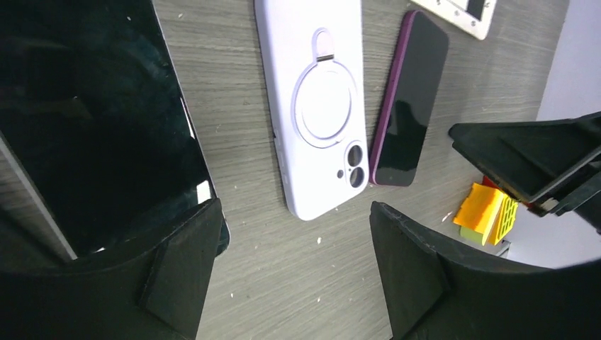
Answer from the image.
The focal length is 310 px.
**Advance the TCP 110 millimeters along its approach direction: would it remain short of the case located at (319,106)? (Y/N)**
N

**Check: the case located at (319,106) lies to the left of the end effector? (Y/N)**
N

